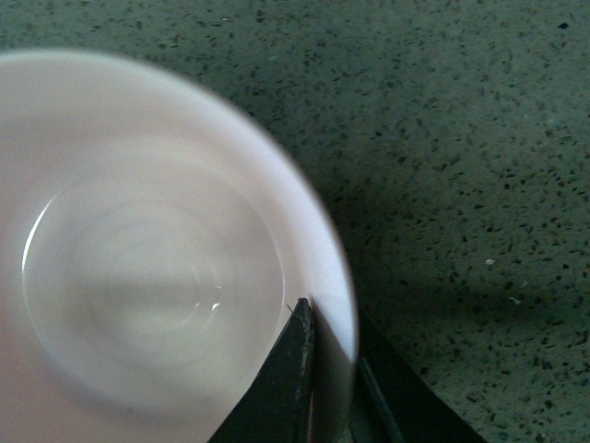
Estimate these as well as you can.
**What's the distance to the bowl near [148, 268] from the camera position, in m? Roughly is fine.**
0.12 metres

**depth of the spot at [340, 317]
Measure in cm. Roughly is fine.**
8 centimetres

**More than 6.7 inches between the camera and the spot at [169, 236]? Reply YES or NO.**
NO

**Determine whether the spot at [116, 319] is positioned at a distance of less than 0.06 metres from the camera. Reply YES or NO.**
NO

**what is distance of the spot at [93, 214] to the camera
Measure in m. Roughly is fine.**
0.12 metres

